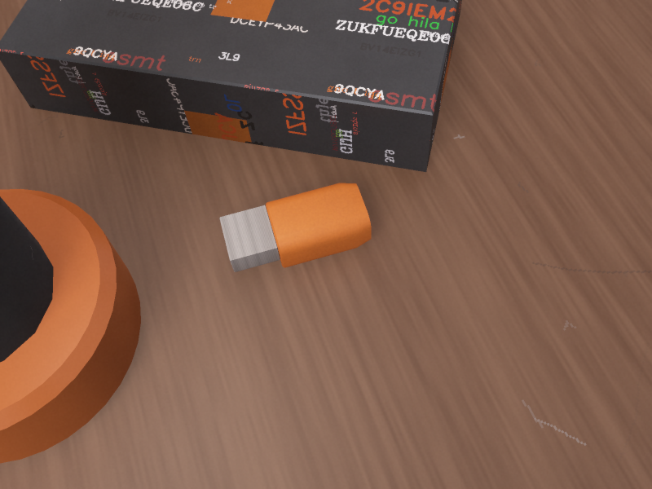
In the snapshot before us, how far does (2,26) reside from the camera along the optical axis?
0.330 meters

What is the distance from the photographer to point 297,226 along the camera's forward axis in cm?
24.1

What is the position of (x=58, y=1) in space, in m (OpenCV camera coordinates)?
(-0.112, -0.102, 0.283)

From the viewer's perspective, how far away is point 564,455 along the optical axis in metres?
0.214

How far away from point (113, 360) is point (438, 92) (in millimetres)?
147

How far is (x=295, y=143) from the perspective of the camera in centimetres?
27.6

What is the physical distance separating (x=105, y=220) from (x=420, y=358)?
0.135 metres

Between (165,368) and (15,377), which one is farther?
(165,368)

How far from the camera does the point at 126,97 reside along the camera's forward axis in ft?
0.909

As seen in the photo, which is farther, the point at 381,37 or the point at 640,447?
the point at 381,37

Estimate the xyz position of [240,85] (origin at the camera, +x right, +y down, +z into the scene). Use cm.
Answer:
(-3.2, -6.0, 25.4)

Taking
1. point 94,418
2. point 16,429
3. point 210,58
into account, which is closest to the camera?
point 16,429

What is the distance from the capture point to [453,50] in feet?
1.000

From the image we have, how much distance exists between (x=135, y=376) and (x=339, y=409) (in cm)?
7.2

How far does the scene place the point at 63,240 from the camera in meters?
0.224

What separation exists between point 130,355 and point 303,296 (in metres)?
0.064

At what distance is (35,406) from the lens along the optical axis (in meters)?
0.199
